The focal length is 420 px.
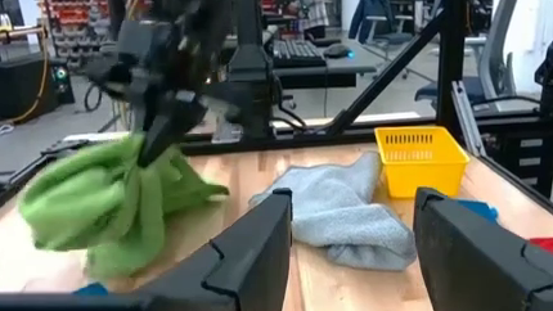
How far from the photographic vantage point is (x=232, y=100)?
420mm

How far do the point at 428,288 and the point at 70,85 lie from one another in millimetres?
5150

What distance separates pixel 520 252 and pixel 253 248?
1.79 inches

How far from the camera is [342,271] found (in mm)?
424

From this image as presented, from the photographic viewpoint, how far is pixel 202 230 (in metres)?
0.53

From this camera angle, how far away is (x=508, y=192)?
1.794 ft

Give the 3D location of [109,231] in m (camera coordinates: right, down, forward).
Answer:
(-0.158, 0.073, 0.421)

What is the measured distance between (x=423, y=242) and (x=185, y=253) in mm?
419

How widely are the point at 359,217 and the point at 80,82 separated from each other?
17.159 ft

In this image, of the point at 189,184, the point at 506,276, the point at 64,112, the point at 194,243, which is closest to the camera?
the point at 506,276

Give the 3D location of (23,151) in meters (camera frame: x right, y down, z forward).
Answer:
(-1.957, -0.041, 3.435)

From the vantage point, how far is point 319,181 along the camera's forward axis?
58.1 cm

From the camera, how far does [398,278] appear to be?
15.99 inches

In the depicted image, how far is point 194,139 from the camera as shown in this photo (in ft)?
2.63

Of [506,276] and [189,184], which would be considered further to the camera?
[189,184]

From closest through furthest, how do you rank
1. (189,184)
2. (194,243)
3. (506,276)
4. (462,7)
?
(506,276)
(194,243)
(189,184)
(462,7)

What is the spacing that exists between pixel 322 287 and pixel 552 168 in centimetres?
64.1

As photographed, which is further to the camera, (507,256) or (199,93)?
(199,93)

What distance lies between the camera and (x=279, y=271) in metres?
0.09

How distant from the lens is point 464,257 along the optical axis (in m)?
0.07

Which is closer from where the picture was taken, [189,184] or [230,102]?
[230,102]

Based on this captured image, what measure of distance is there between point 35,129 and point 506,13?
3.92 meters

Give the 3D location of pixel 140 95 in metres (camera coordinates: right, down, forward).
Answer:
(-0.131, -0.059, 0.418)
